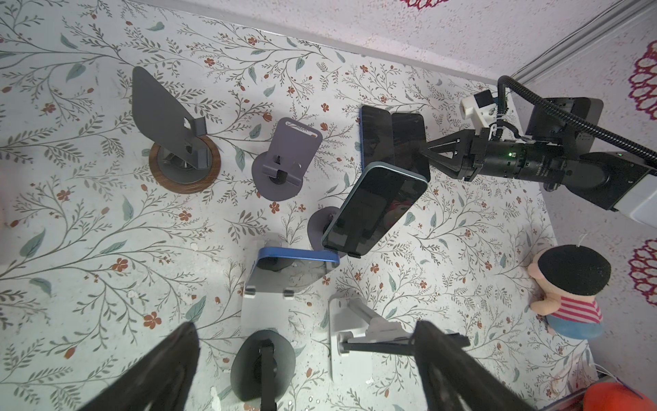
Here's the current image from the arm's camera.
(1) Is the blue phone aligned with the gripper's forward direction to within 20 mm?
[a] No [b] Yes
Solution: [a]
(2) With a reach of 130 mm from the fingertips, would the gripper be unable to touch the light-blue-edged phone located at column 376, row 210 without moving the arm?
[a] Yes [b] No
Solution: [a]
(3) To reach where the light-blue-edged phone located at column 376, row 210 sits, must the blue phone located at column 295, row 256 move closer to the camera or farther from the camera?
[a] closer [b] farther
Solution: [b]
